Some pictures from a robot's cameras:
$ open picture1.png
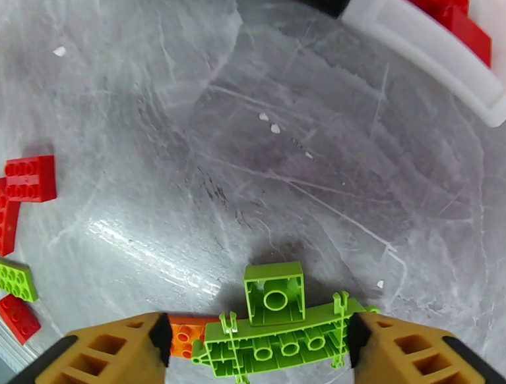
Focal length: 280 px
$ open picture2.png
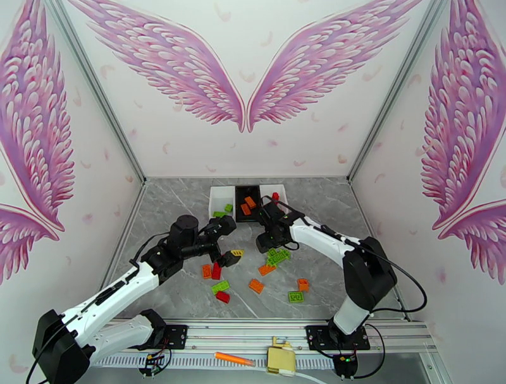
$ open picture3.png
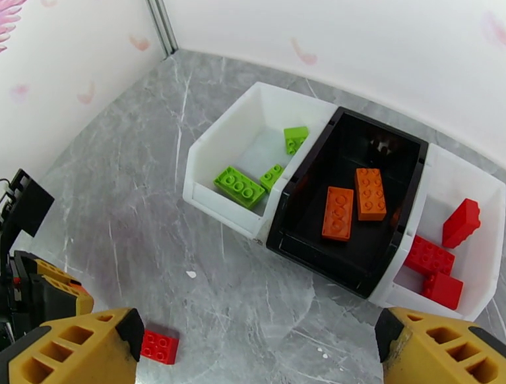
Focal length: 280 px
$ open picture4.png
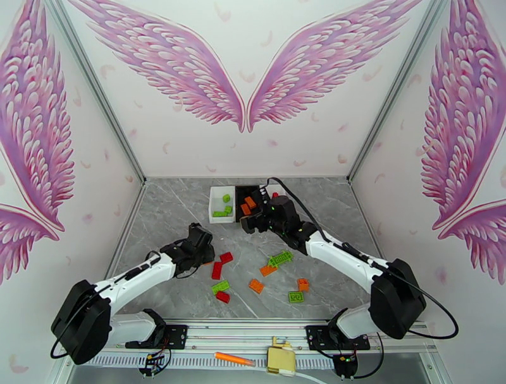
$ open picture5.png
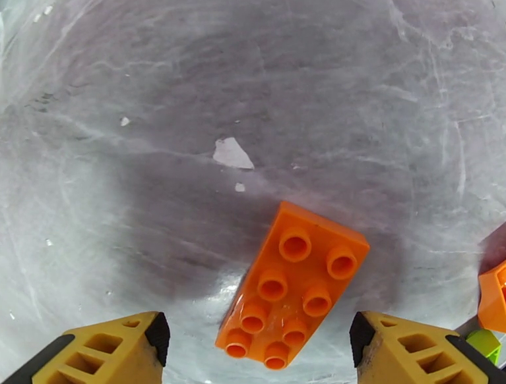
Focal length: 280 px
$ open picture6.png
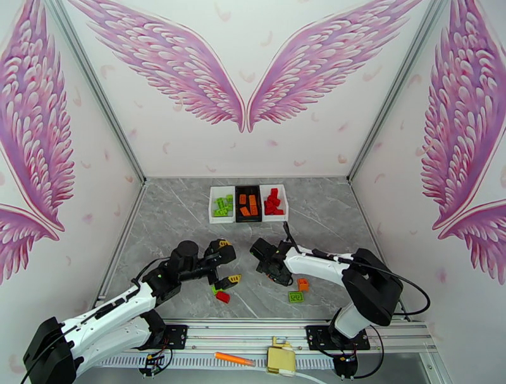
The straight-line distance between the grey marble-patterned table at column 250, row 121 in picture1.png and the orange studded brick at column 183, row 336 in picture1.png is 14.5 cm.
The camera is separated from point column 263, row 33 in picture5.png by 7.6 cm.
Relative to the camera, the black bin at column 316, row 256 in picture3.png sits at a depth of 26.0 cm.
